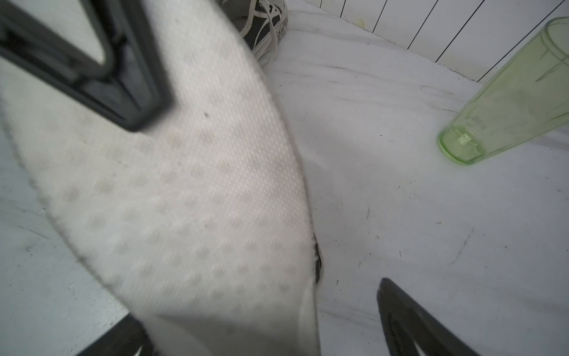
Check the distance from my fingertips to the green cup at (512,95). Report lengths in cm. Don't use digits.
Twenty-eight centimetres
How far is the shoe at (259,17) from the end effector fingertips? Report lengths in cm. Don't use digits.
Thirty-five centimetres
